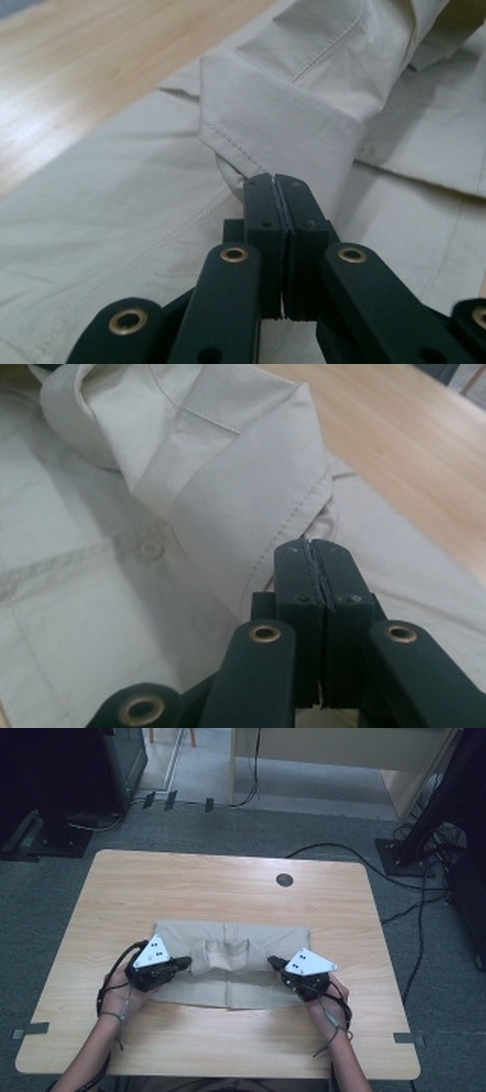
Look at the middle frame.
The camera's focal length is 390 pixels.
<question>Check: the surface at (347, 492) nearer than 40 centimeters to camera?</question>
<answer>yes</answer>
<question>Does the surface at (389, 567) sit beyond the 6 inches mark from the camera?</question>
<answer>yes</answer>
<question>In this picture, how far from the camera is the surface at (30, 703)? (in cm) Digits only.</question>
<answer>13.9</answer>
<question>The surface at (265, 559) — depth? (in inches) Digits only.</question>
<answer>4.9</answer>
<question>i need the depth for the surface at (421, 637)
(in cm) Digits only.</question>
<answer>6.8</answer>
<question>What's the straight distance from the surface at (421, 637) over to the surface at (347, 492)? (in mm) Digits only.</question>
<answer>199</answer>
